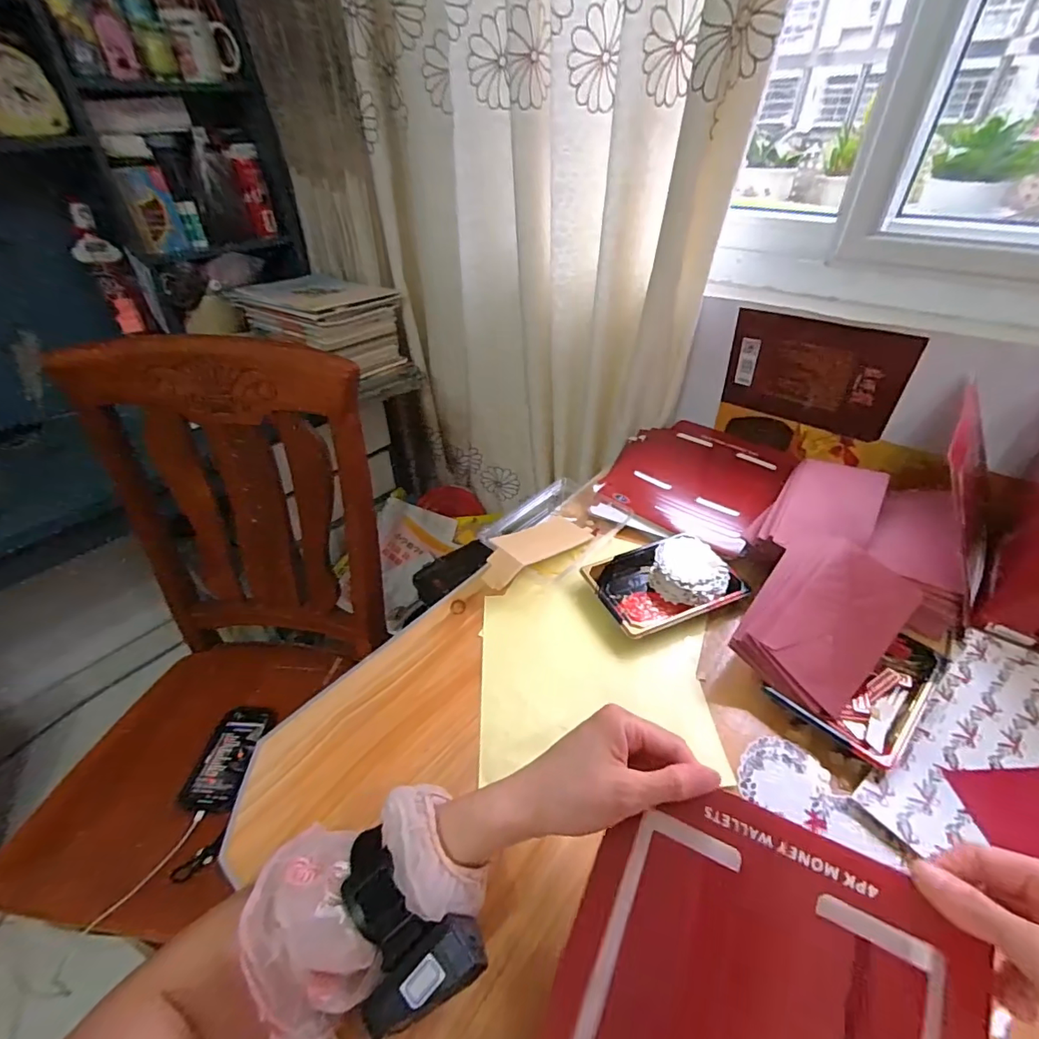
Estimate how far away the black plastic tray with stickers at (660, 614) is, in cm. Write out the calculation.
Edges: (581, 569), (749, 591)
True size: about 19.6 cm
Size in pixels = sqrt((749 - 581)^2 + (591 - 569)^2) = 169 px
Focal length: about 500 px
Distance from the camera = focal length * true size / size in pixels = 500 * 19.6 / 169 = 58.0 cm
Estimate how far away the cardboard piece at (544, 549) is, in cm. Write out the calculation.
Edges: (485, 585), (589, 527)
True size: about 15.0 cm
Size in pixels = sqrt((589 - 485)^2 + (585 - 527)^2) = 119 px
Distance from the camera = focal length * true size / size in pixels = 500 * 15.0 / 119 = 63.0 cm
